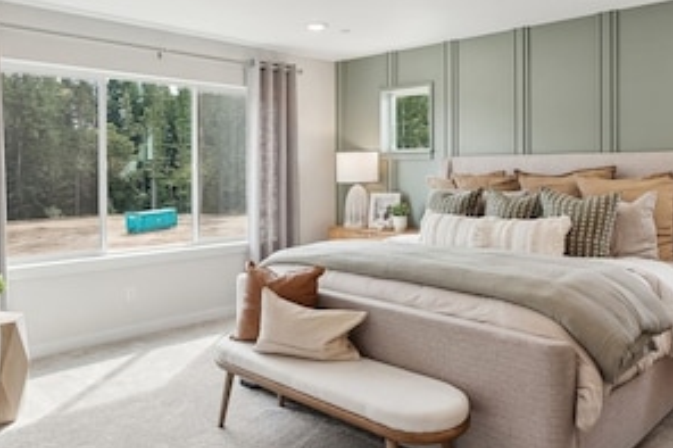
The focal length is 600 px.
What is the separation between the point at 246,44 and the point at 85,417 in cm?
326

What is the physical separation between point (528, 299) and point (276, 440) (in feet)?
4.57

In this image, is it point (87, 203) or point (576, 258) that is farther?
point (87, 203)

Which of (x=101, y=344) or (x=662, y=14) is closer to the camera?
(x=662, y=14)

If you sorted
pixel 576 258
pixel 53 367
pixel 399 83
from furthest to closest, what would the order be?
pixel 399 83 > pixel 53 367 > pixel 576 258

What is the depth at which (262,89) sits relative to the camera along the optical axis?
5.26 m

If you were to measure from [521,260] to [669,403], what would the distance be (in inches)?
41.6

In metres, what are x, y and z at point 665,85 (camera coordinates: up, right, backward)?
(0.93, 2.18, -3.88)

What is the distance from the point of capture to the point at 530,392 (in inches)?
89.8

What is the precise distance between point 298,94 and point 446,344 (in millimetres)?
3673

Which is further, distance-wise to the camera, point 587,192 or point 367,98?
point 367,98

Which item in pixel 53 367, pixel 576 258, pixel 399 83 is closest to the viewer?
pixel 576 258

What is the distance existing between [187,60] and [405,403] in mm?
3578

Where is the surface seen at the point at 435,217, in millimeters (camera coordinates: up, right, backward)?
(63, 677, -4099)

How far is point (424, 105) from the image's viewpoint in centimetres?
541

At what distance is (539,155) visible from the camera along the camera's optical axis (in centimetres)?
450

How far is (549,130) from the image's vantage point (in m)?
4.49

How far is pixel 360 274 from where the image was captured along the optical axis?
3.12 m

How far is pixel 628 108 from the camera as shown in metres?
4.06

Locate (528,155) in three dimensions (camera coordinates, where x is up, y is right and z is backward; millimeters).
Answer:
(541, 1483, -4582)

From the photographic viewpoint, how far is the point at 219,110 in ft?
17.4

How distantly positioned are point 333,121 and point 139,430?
372 centimetres

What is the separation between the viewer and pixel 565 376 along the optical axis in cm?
222
